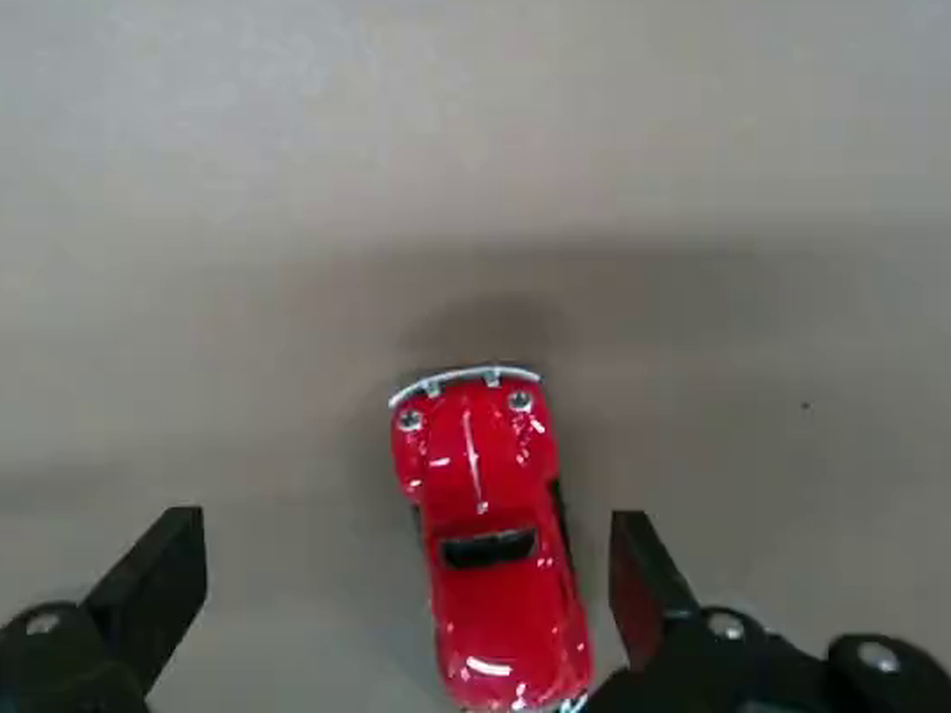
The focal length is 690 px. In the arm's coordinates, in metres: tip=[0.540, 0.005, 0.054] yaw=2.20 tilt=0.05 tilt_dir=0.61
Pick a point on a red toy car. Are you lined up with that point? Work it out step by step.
Red toy car: pixel (471, 433)
Going straight down, the gripper lands at: (419, 464)
Error right in the image ≈ 0.014 m
Error up in the image ≈ 0.009 m
Image right, in the arm's axes = (cos(yaw), sin(yaw)) = (cos(2.20), sin(2.20)) = (-0.589, 0.808)
Image up, in the arm's axes = (-sin(yaw), cos(yaw)) = (-0.808, -0.589)
Move = error right × image right + error up × image up = 0.014 × (-0.589, 0.808) + 0.009 × (-0.808, -0.589) = (-0.016, 0.006) m
Target = tip + move = (0.540, 0.005) + (-0.016, 0.006) = (0.524, 0.011) m
Length of the move = √((-0.016)² + 0.006²) = 0.017 m
Lined up (within 0.02 m)? 0.017 < 0.02, so yes
